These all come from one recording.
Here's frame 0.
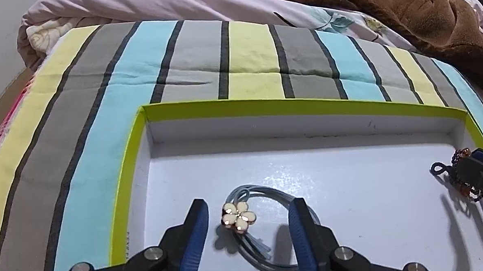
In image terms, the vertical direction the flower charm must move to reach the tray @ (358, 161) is up.
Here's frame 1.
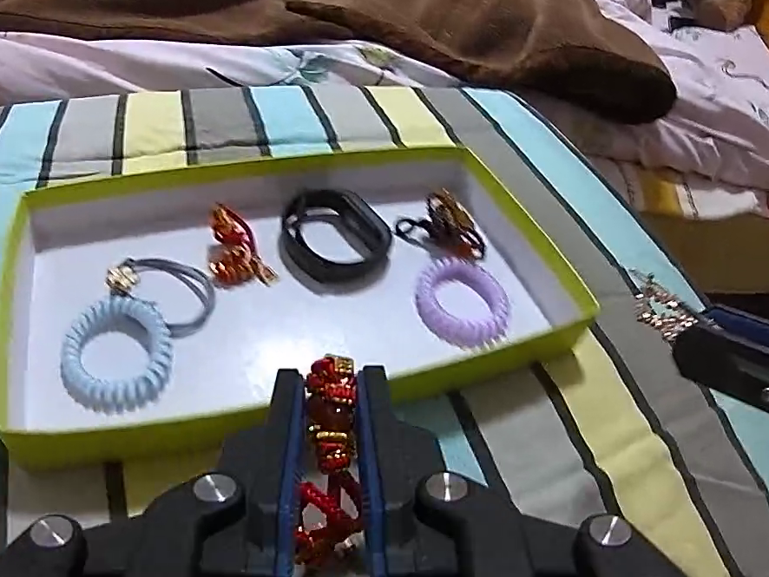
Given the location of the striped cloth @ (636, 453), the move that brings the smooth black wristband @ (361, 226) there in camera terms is 13.4 cm right, 11.4 cm down and 8.1 cm back.
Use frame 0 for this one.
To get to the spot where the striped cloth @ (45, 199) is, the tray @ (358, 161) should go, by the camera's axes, 20.8 cm left, 2.4 cm down and 4.1 cm back.
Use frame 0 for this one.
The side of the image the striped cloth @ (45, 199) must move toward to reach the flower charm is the right.
